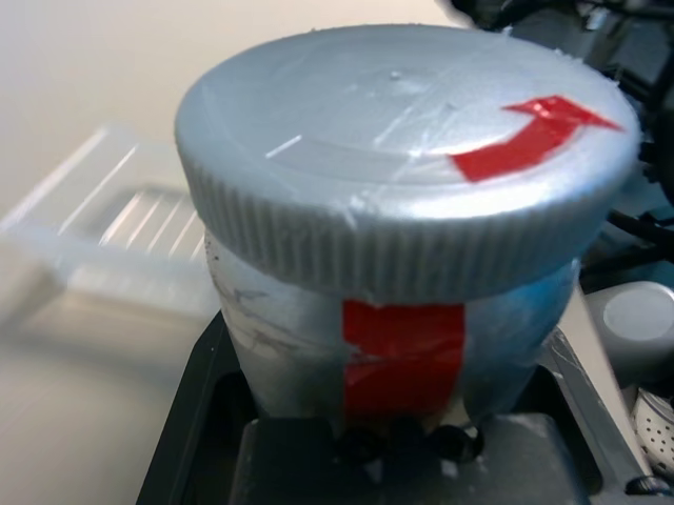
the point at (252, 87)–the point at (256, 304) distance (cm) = 3.4
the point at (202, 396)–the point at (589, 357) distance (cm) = 21.7
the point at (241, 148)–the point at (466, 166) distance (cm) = 2.9
